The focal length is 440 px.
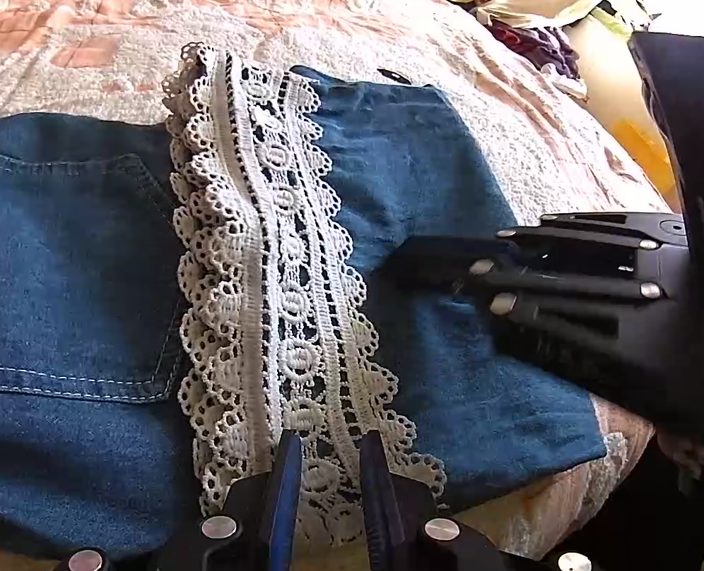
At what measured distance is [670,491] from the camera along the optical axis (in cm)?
22.5

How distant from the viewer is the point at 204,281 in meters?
0.129

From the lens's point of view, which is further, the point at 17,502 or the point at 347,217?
the point at 347,217

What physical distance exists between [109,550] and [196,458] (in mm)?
36

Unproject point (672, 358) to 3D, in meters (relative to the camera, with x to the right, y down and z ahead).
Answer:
(0.081, 0.015, 0.087)

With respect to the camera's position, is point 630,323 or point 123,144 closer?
point 630,323

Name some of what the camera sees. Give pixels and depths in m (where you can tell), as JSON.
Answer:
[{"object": "peach-patterned bedspread", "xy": [59, 34], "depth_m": 0.231}, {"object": "white lace band", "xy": [272, 286]}]

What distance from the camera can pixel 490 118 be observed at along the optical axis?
34.4 centimetres

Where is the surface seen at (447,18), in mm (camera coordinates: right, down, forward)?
(162, -453, 623)

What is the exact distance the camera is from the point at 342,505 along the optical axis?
0.119 metres

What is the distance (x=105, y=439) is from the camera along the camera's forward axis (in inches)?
3.70

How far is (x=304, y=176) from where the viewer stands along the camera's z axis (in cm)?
16.7

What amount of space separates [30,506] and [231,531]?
5.5 cm

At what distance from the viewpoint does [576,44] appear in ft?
4.900

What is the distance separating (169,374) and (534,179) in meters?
0.282

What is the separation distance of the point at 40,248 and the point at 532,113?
1.430ft

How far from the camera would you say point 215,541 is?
0.066 meters
